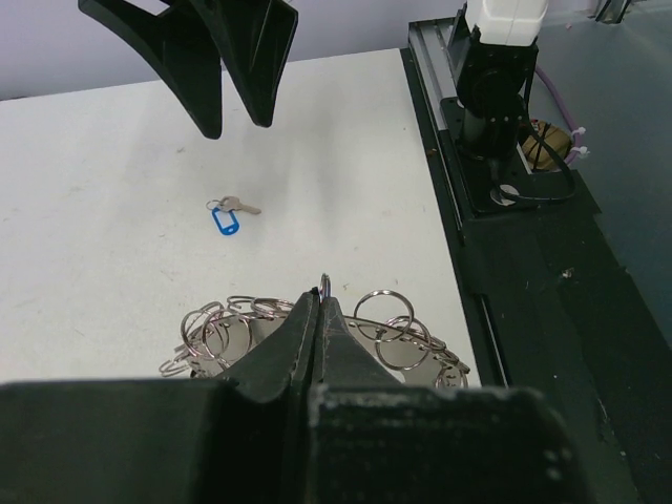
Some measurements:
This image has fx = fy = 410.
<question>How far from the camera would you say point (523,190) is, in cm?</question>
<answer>44.1 cm</answer>
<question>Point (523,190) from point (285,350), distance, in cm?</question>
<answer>42.0 cm</answer>
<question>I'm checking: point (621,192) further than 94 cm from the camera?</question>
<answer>No</answer>
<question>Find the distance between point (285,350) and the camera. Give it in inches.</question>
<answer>3.7 in</answer>
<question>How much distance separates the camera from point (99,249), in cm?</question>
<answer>47.1 cm</answer>
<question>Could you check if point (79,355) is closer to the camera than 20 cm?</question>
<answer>No</answer>
